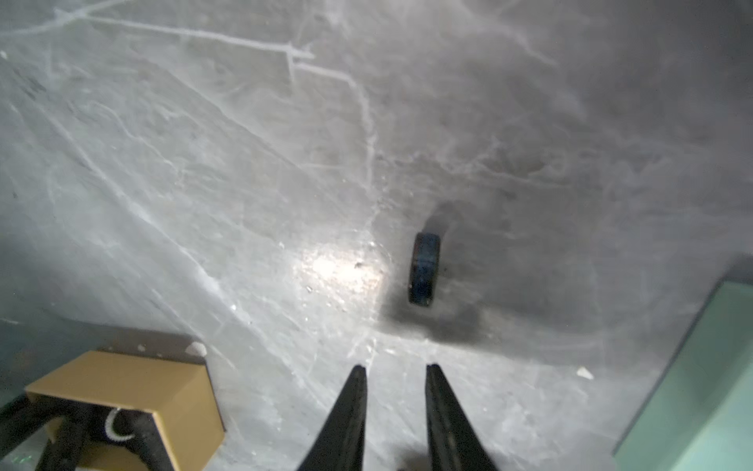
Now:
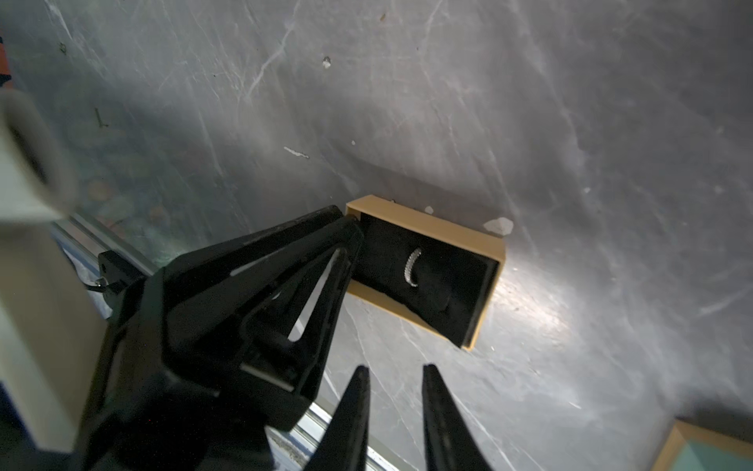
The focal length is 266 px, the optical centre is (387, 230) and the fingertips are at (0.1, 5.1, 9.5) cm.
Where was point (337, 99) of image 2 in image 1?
[19, 269]
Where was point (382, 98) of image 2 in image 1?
[52, 262]
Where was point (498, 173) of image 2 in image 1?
[170, 306]
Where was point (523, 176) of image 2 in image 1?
[188, 306]
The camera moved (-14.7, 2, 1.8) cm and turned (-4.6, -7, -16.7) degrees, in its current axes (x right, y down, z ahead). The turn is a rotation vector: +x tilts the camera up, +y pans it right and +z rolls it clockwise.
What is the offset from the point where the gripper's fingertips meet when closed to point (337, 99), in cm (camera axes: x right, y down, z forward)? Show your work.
In image 1: (19, 269)
Lens distortion: small
Corrected for the turn = (19, 269) rotated by (4.6, 7, 16.7) degrees = (105, 155)
Parallax in x = 105 - 337 = -232 px
Pixels from centre = 105 - 387 = -282 px
Depth = (focal length * move right - pixels from centre * move ahead) / parallax = (266 * (-14.7) - (-282) * 1.8) / (-232) = (-3910.2 - (-507.6)) / (-232) = -3402.6 / (-232) = 14.7 cm
Right of the camera ~ -2.8 cm
Down from the camera ~ -6.8 cm
Offset = (right, down, depth) - fingertips = (-2.8, -6.8, 14.7) - (0.1, 5.1, 9.5) = (-2.9, -11.9, 5.2) cm
Between the fingers? no
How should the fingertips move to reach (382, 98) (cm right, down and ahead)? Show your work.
In image 1: (52, 262)
Lens distortion: small
Corrected for the turn = (52, 262) rotated by (4.6, 7, 16.7) degrees = (130, 157)
Parallax in x = 130 - 382 = -252 px
Pixels from centre = 130 - 387 = -257 px
Depth = (focal length * move right - pixels from centre * move ahead) / parallax = (266 * (-14.7) - (-257) * 1.8) / (-252) = (-3910.2 - (-462.6)) / (-252) = -3447.6 / (-252) = 13.7 cm
Right of the camera ~ -0.3 cm
Down from the camera ~ -6.3 cm
Offset = (right, down, depth) - fingertips = (-0.3, -6.3, 13.7) - (0.1, 5.1, 9.5) = (-0.4, -11.4, 4.2) cm
Between the fingers? no
